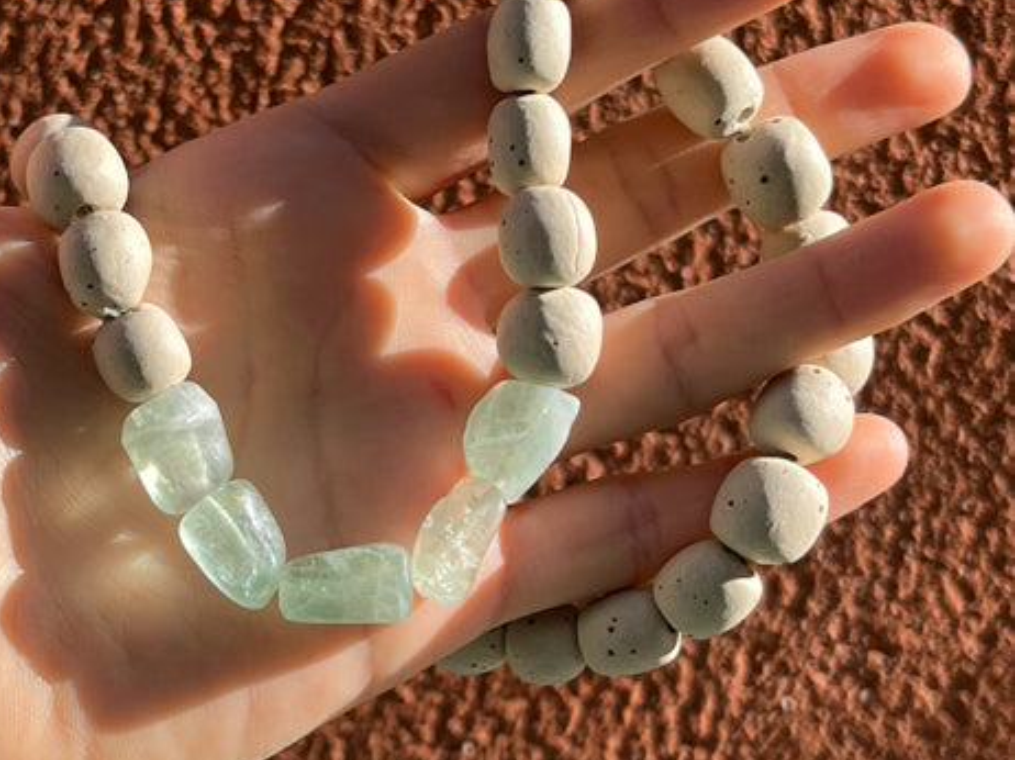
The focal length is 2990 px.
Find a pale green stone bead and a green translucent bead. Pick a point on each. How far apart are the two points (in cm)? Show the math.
Pale green stone bead: at (236, 543), depth ≈ 39.1 cm
Green translucent bead: at (179, 446), depth ≈ 38.9 cm
Difference in the image plane ≈ 1.5 cm
Depth difference = 39.1 - 38.9 = 0.2 cm
Distance = √(difference in the image plane² + depth difference²) = √(1.5² + 0.2²) = 1.5 cm
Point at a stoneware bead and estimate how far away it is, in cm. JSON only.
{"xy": [776, 172], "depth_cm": 39.9}
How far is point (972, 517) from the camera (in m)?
0.450
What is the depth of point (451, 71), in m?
0.404
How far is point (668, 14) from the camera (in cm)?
39.8
